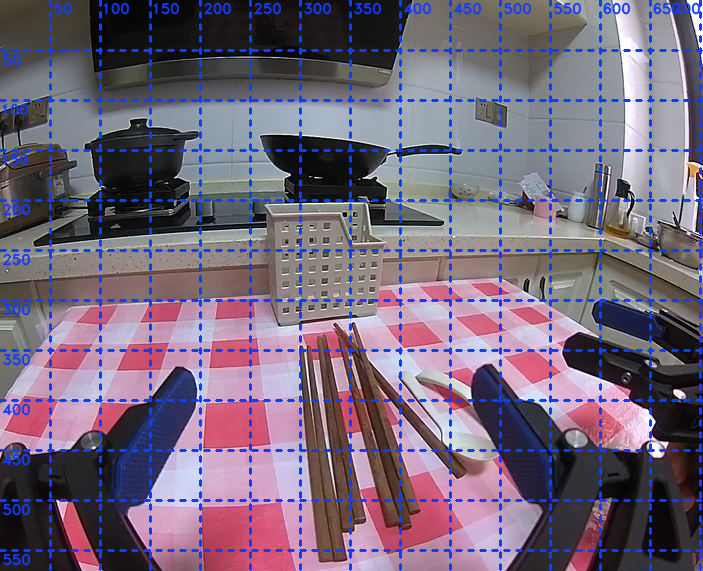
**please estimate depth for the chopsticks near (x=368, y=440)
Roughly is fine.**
The chopsticks near (x=368, y=440) sits about 249 mm away.

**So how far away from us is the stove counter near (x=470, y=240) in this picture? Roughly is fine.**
Its depth is about 575 mm.

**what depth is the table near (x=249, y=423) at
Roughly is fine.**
Roughly 262 mm from the viewpoint.

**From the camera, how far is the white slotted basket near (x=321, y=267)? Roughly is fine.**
417 mm, roughly.

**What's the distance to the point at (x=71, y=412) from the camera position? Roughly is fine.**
Looks like 218 mm.

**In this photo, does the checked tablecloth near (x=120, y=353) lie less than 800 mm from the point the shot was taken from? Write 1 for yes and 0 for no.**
1

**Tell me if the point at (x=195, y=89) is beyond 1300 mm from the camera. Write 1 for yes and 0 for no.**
0

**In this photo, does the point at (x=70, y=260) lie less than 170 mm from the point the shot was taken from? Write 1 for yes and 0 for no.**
0

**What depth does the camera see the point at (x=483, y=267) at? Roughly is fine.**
642 mm from the camera.

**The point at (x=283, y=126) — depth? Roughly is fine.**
943 mm.

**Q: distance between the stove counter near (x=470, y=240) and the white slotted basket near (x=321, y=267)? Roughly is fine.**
Around 305 mm.

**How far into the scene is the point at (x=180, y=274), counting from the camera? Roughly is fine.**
Depth: 454 mm.

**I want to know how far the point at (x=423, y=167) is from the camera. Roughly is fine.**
Roughly 1143 mm.

